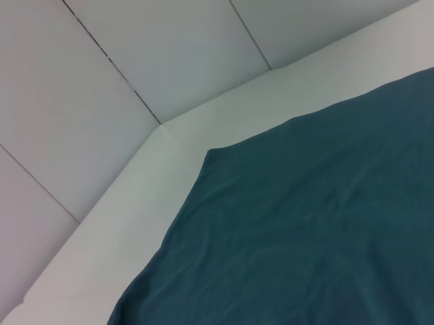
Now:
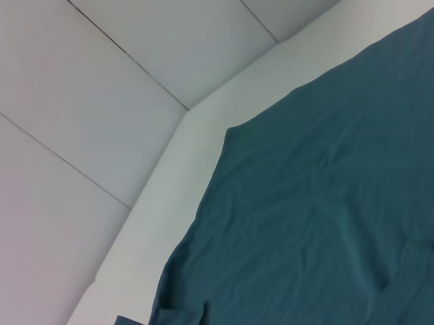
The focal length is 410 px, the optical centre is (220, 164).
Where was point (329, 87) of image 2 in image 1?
[336, 122]
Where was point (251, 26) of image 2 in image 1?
[246, 46]
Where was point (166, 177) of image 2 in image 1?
[127, 193]
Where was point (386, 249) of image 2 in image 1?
out of view
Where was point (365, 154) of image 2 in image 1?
[390, 203]
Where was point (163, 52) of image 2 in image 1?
[145, 57]
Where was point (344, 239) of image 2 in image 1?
[368, 306]
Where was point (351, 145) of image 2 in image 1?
[370, 189]
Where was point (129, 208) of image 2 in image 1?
[78, 221]
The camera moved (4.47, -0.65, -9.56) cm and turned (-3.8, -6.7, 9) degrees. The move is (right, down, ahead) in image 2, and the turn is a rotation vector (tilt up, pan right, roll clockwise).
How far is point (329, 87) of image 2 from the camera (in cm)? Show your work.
In image 1: (336, 122)
Lens distortion: small
With the camera's turn undone = (336, 122) rotated by (3.8, 6.7, -9) degrees = (380, 70)
Disparity in x = 380 - 329 = 51 px
Pixels from centre = 380 - 220 = 160 px
Depth = (focal length * move right - pixels from centre * move ahead) / disparity = (410 * 4.47 - 160 * (-9.56)) / 51 = (1832.7 - (-1529.6)) / 51 = 3362.3 / 51 = 65.9 cm
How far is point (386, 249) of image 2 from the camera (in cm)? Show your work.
In image 1: out of view, so can't triangulate
Estimated depth ≈ 36.2 cm
